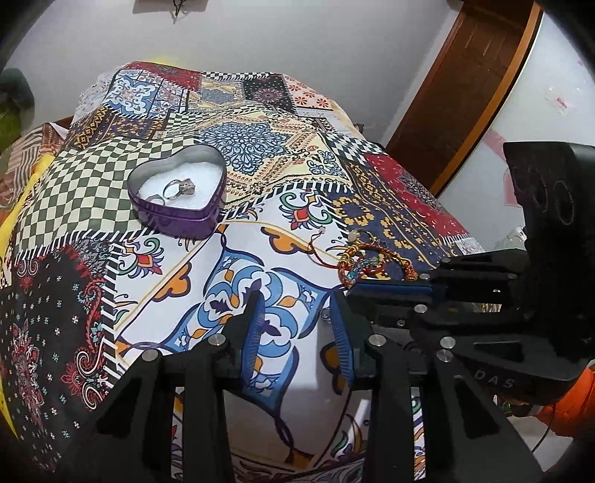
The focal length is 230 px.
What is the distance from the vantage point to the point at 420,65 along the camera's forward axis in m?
1.43

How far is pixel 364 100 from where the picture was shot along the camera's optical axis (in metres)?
1.63

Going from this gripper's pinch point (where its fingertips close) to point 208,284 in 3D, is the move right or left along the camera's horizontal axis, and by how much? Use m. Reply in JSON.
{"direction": "left", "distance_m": 0.064}

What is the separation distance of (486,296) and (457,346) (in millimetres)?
58

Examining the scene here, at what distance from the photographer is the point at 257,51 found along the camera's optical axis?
1.02m

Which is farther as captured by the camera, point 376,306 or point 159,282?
point 159,282

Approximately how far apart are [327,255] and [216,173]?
0.429 feet

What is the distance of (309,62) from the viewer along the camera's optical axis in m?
1.21

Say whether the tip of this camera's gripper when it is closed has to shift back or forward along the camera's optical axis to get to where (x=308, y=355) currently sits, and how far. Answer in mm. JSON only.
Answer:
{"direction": "back", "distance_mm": 19}

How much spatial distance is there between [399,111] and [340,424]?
240.2cm

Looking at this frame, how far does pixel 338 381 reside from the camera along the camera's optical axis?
10.1 centimetres

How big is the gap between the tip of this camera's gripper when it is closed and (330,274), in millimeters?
38

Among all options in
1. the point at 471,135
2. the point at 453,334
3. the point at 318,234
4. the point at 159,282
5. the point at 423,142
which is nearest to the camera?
the point at 453,334

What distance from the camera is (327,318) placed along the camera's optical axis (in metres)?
0.13

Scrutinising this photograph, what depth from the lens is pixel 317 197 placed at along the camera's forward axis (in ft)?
0.69

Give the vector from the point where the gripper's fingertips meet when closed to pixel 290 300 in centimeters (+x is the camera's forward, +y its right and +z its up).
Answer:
(0.8, -0.4, -0.3)

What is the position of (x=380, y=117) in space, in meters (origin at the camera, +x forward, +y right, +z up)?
(1.852, 0.778, 1.155)

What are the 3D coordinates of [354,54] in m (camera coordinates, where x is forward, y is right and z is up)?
(1.226, 0.412, 1.354)

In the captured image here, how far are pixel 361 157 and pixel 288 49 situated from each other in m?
1.30

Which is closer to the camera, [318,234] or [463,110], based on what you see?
[318,234]

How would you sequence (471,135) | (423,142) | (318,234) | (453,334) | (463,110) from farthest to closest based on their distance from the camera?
(423,142), (463,110), (471,135), (318,234), (453,334)

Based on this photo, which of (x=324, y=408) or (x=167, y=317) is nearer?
(x=324, y=408)

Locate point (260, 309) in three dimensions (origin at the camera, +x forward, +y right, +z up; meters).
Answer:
(0.110, -0.019, -0.035)

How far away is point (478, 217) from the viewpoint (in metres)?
0.92

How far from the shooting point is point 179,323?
0.431 feet

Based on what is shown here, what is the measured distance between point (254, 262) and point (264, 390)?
8.4 centimetres

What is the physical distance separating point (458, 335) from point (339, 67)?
1.79 m
